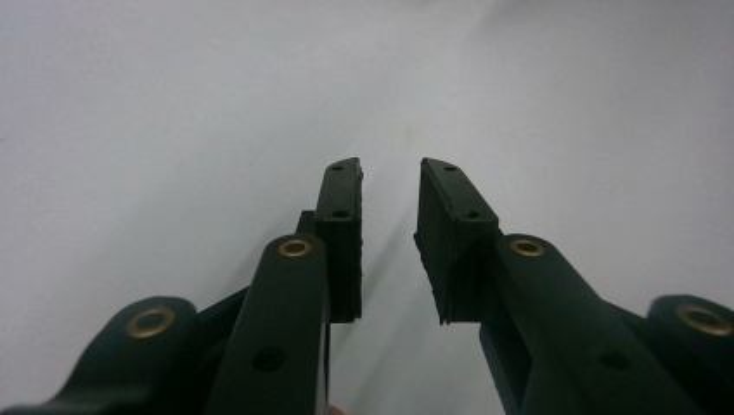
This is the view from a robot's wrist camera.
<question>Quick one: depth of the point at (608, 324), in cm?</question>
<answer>Maybe 5.6 cm.</answer>
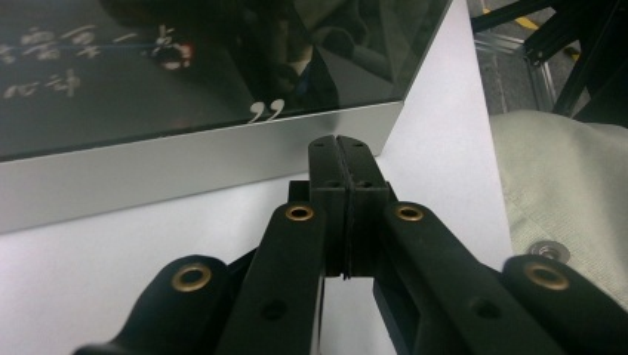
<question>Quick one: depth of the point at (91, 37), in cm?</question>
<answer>Maybe 8.6 cm.</answer>
